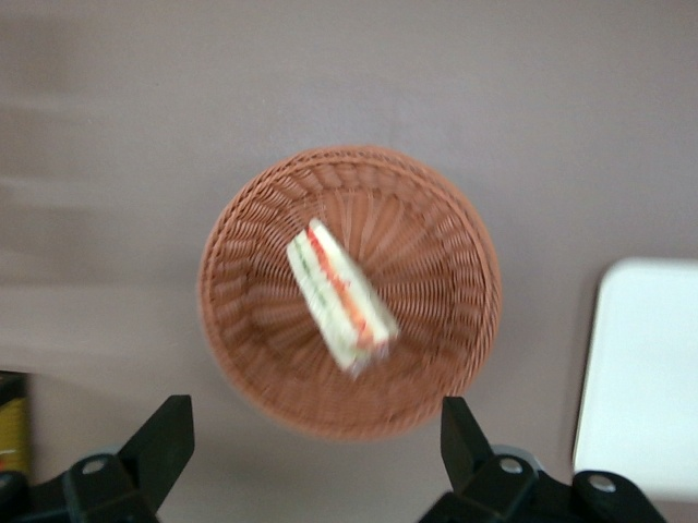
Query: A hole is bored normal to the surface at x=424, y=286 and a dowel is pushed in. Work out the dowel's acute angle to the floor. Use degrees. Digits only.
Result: 86
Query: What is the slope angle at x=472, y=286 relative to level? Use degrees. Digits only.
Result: 63
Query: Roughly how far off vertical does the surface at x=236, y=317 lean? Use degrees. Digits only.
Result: 32
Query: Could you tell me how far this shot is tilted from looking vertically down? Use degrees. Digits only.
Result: 9
